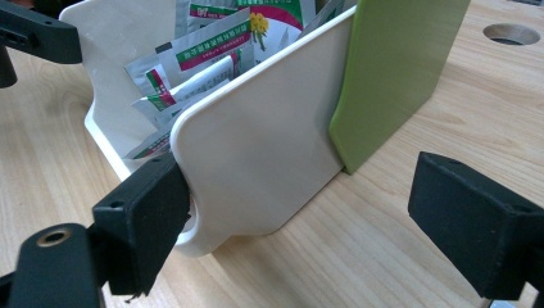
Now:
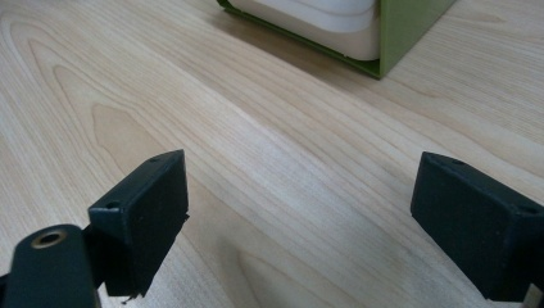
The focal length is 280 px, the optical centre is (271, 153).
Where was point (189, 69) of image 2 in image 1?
hidden
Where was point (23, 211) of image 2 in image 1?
hidden
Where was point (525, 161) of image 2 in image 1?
hidden
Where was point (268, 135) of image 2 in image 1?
hidden
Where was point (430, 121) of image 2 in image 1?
[386, 216]
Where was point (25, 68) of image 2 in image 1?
[77, 145]
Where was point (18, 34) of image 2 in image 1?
[76, 113]
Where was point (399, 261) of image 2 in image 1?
out of view
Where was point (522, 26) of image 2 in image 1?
[479, 129]
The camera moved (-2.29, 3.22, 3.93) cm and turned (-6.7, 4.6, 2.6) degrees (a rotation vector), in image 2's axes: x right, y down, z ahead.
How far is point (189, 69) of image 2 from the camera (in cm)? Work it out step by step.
Same point in image 1: hidden, so can't triangulate
Depth by eye ~ 17.9 cm
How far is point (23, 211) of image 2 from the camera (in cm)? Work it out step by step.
Same point in image 1: hidden, so can't triangulate
Depth by eye ~ 12.9 cm
